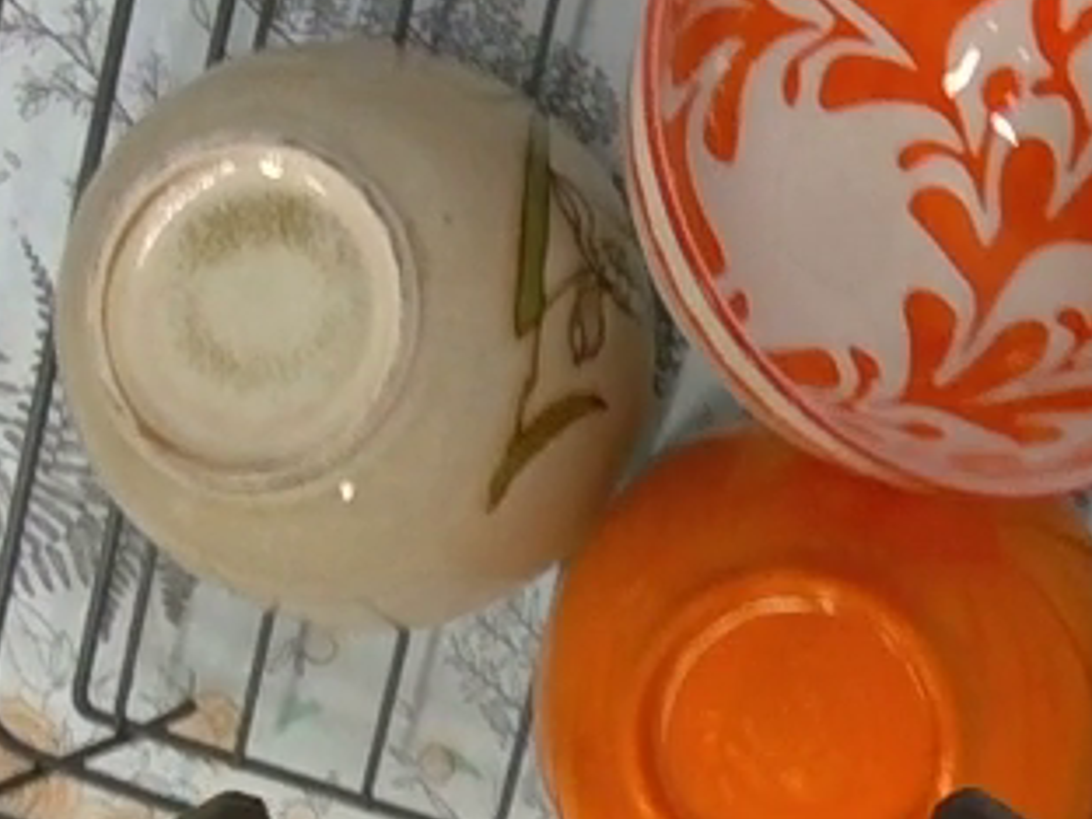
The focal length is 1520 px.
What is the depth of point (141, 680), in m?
0.36
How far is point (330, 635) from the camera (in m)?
0.35
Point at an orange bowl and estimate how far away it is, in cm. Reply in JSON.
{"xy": [845, 649], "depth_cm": 24.2}
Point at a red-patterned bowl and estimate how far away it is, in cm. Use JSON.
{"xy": [946, 106], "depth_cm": 27.9}
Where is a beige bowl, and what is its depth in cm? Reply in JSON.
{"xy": [348, 292], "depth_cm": 25.0}
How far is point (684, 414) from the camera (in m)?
0.33
